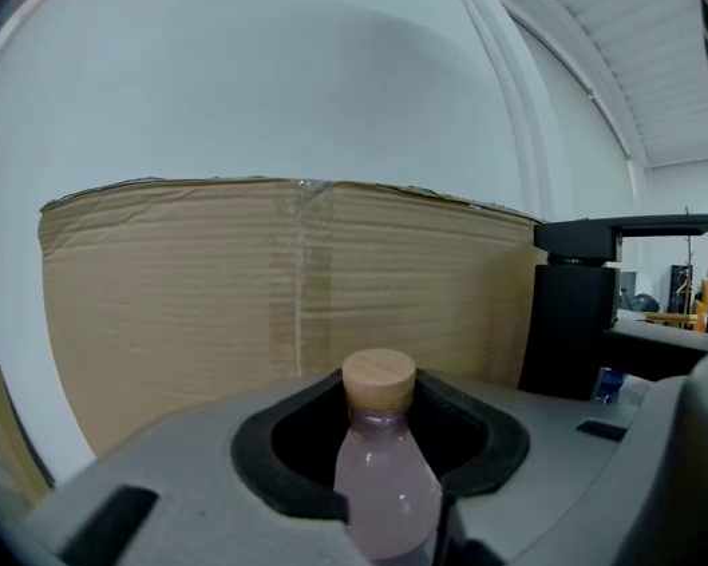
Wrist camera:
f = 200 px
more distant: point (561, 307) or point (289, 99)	point (289, 99)
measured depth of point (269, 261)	128 millimeters
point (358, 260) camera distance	136 millimeters
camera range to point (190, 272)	119 millimeters
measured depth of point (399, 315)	143 millimeters
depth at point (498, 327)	161 millimeters
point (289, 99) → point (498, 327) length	286 millimeters
